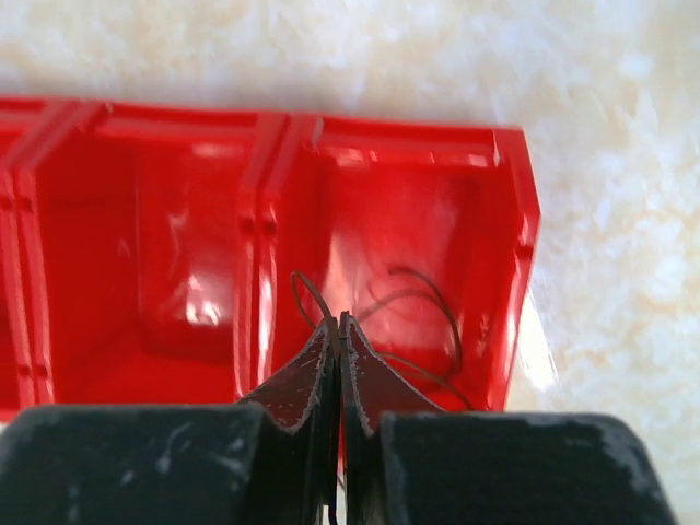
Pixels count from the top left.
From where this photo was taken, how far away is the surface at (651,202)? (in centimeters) Close to 24.5 centimeters.
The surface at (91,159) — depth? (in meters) Roughly 0.235 meters from the viewpoint.
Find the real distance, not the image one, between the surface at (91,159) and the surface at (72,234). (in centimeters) Best guess: 4.3 centimeters.
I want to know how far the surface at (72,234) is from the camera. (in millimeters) The depth is 229 millimeters.
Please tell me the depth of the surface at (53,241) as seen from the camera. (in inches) 8.6 inches.
